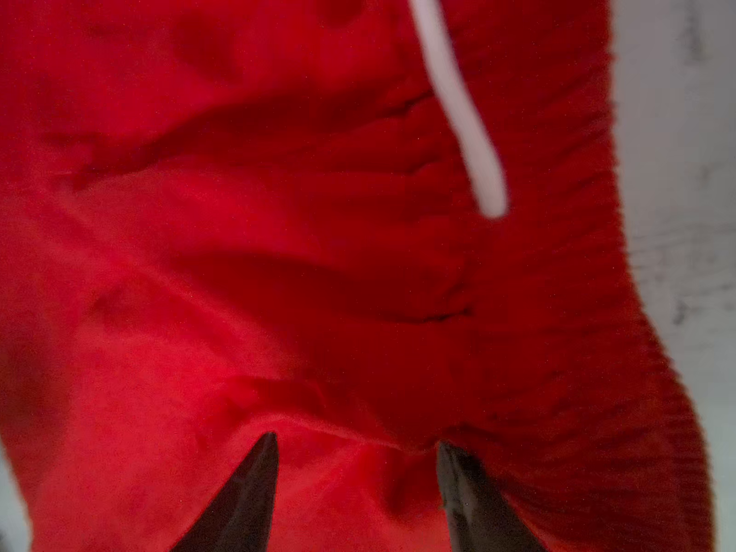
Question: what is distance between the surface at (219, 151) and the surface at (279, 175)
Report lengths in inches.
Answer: 1.0 inches

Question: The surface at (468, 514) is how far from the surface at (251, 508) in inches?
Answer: 2.0 inches

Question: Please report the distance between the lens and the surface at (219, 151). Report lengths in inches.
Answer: 4.3 inches

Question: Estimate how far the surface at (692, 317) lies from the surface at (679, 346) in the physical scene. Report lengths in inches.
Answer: 0.3 inches

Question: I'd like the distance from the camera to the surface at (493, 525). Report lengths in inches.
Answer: 2.4 inches

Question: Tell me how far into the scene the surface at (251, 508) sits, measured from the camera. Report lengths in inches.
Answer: 2.8 inches

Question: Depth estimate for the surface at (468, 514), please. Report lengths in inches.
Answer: 2.8 inches

